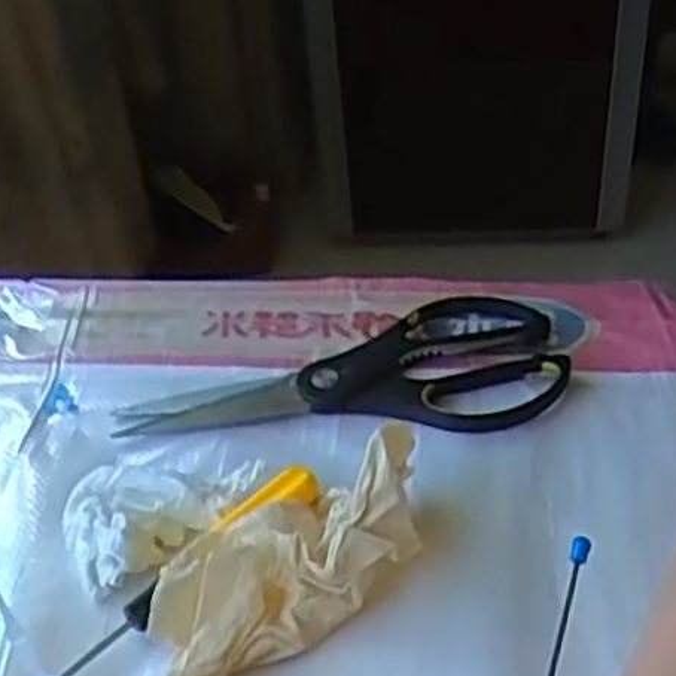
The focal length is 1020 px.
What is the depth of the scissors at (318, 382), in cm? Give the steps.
Edges: (115, 411), (551, 405)
Real size parallel to the image plane ≈ 22.4 cm
Size in the image = √((551 - 115)² + (411 - 405)²) = 436 px
Depth = focal length · real size / size in the image = 1020 · 22.4 / 436 = 52.4 cm
